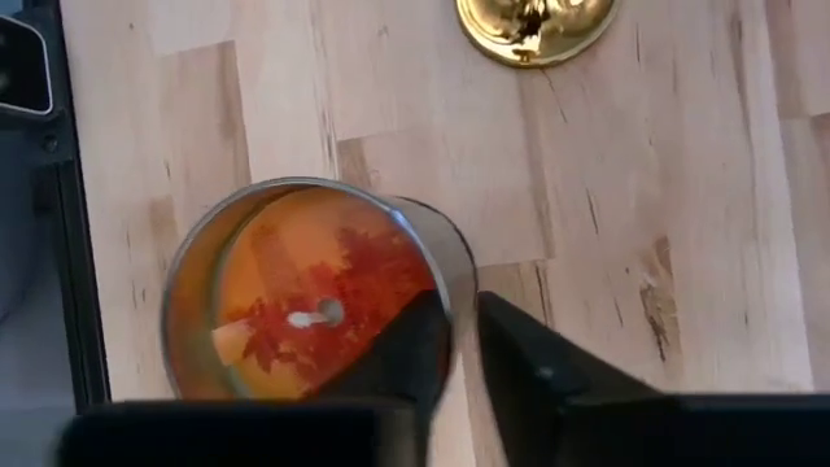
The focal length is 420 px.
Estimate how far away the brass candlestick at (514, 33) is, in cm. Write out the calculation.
Physical span ≈ 5.3 cm
Opposite edges: (467, 33), (601, 33)
Span in the image = 601 - 467 = 134 px
Distance from the camera = focal length · physical span / span in the image = 420 · 5.3 / 134 = 16.6 cm
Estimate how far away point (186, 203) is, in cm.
20.4
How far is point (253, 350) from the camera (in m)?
0.121
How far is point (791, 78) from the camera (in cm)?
15.7
